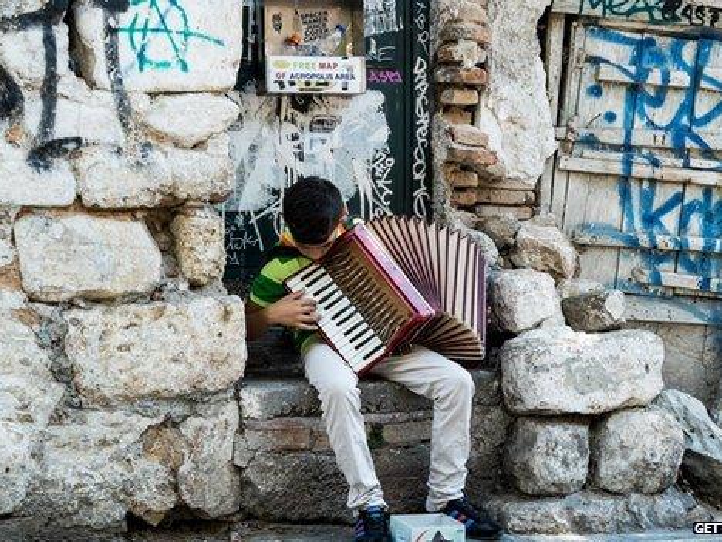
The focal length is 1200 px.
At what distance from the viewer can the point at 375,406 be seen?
4.60 m

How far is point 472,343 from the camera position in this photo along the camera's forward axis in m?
4.49

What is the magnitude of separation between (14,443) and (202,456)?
2.18 feet

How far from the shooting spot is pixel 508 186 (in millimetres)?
5447

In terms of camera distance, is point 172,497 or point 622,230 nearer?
point 172,497

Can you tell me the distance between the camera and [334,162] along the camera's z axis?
17.3ft

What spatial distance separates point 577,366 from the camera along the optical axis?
15.1ft

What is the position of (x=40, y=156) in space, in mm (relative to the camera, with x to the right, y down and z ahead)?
(-1072, -383, 3986)

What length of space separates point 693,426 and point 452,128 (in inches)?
64.2

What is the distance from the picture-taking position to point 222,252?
4.35 metres

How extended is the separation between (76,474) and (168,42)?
1527mm

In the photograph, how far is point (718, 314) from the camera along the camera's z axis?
5.93 meters

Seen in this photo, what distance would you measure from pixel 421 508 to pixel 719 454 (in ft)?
4.23

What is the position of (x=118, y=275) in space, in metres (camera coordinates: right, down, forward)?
(-0.84, 0.02, 4.11)

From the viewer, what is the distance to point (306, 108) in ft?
17.1

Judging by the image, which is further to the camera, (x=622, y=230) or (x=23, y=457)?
(x=622, y=230)

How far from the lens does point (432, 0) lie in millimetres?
5287

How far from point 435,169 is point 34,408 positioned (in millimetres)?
2152

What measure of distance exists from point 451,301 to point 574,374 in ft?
1.92

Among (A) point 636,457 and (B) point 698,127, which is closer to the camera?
(A) point 636,457

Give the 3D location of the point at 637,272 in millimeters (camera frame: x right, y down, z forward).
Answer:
(1326, 7, 5798)
